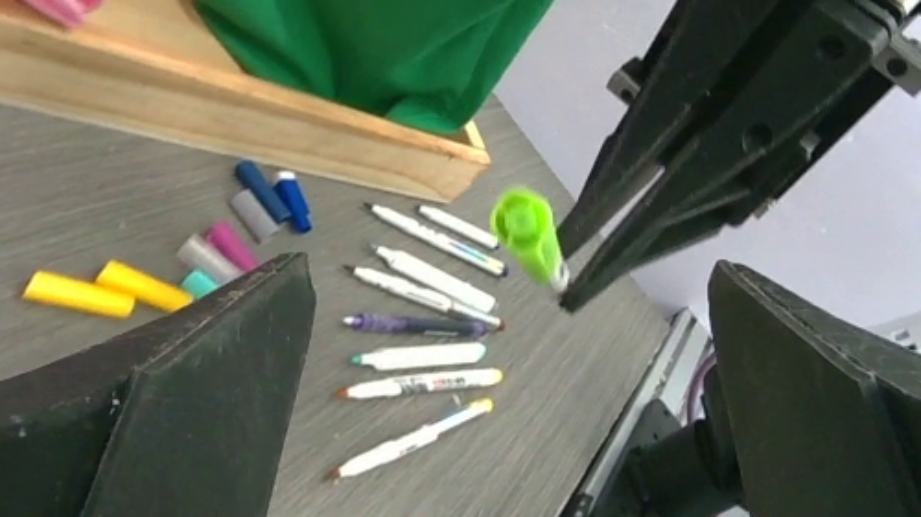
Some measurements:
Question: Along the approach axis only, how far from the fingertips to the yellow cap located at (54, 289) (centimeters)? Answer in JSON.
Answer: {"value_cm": 7.3}

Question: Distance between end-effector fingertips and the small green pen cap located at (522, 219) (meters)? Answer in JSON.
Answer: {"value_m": 0.014}

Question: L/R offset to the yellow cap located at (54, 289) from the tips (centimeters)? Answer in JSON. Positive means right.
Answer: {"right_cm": -19.0}

